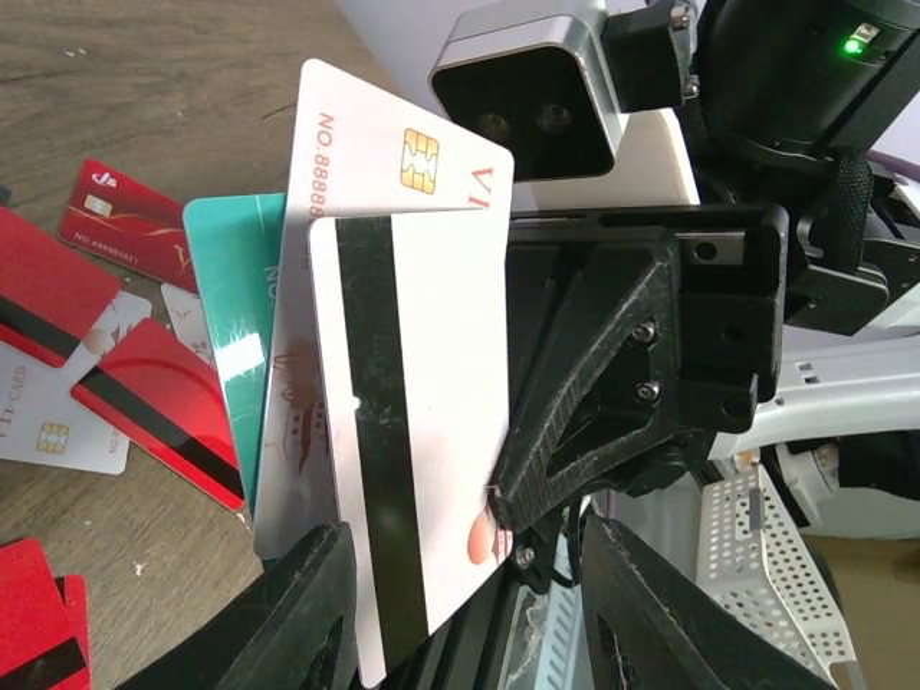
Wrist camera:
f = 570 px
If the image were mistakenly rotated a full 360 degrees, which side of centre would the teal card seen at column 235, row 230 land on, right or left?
left
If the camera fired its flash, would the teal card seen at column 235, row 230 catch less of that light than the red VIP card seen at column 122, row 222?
no
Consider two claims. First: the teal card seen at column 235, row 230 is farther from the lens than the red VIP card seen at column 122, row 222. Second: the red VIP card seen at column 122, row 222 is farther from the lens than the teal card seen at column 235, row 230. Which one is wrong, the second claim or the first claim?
the first claim
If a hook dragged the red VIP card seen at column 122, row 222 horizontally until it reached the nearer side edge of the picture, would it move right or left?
left
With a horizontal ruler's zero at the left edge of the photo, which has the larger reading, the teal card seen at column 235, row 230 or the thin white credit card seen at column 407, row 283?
the thin white credit card
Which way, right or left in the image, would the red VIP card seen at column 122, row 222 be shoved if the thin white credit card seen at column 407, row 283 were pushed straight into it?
left
